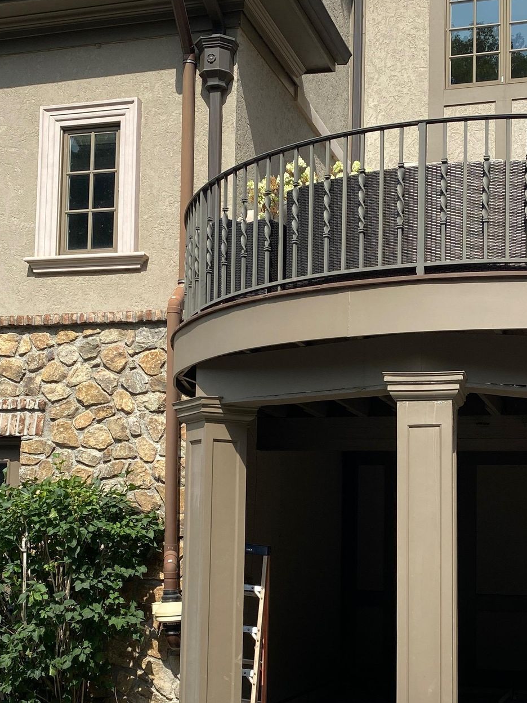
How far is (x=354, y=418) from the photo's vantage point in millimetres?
8334

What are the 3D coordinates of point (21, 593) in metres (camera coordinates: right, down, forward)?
(-2.01, 2.01, 8.43)

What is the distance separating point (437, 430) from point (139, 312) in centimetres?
405

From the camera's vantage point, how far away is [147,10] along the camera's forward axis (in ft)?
31.6

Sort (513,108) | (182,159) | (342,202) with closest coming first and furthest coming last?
(342,202) < (182,159) < (513,108)

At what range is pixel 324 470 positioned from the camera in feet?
38.3

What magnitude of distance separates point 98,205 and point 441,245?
464cm

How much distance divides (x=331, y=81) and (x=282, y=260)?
19.5 feet

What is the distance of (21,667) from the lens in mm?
8306

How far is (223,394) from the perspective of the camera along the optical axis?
6.78 m

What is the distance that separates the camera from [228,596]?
6.72m

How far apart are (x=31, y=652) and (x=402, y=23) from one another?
308 inches

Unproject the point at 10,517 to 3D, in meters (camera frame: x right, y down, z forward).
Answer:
(-2.07, 1.37, 8.39)

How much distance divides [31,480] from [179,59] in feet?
13.0

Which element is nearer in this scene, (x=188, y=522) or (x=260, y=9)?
(x=188, y=522)

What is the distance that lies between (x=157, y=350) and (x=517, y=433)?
318cm

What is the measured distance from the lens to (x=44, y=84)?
998cm

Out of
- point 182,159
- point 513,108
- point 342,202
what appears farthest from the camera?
point 513,108

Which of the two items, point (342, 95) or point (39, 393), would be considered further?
point (342, 95)

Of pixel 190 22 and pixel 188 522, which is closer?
pixel 188 522

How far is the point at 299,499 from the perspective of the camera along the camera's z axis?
10589 mm

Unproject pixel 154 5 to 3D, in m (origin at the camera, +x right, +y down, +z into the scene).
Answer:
(-0.95, -3.04, 9.57)

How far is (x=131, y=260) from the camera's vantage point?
9264mm
